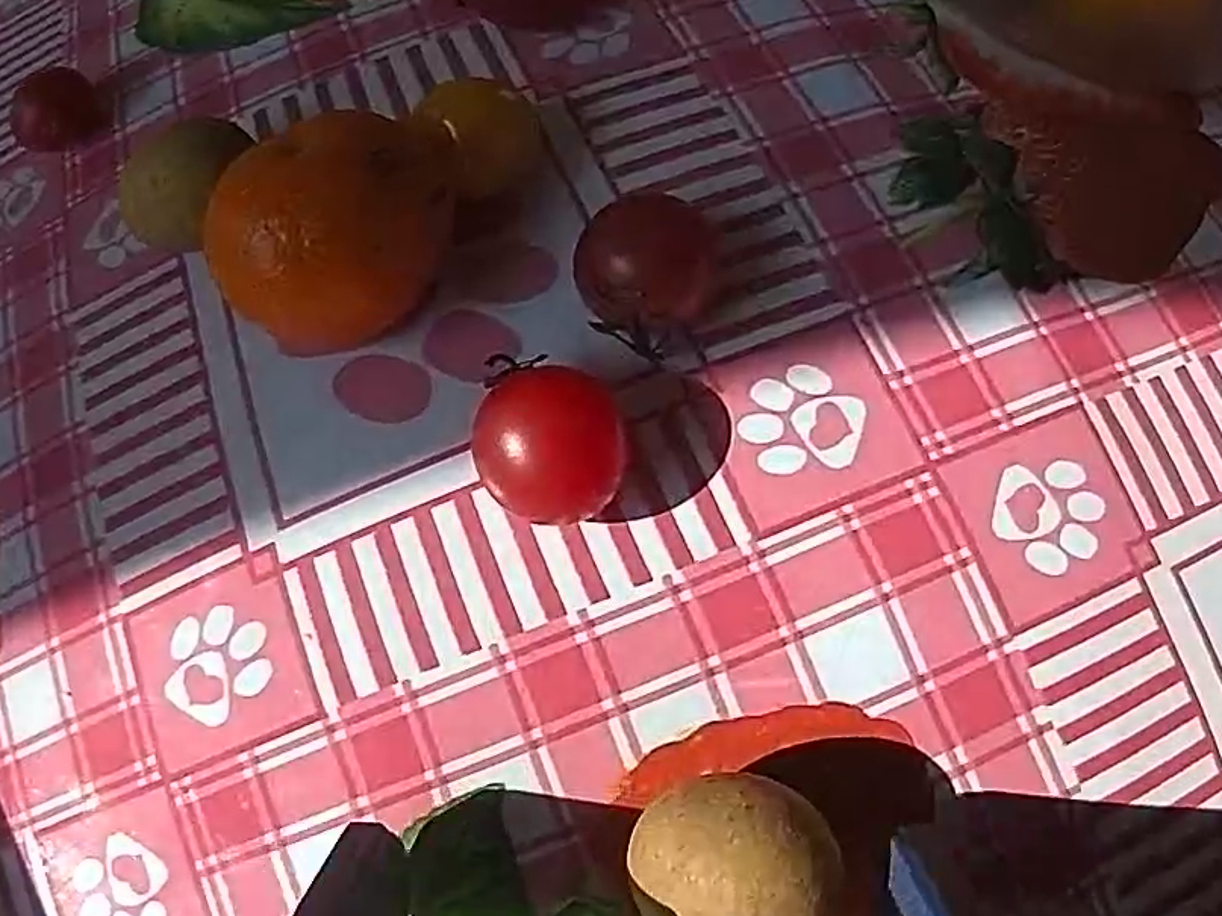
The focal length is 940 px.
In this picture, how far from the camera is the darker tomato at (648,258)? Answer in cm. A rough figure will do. 13 centimeters
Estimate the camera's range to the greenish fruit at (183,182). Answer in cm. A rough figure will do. 13 centimeters
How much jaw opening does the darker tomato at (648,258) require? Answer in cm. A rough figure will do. 2 centimeters
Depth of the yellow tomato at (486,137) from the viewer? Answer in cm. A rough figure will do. 14 centimeters
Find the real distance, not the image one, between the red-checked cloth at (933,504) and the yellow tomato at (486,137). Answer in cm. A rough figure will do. 9 centimeters
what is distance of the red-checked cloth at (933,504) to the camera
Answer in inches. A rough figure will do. 5 inches
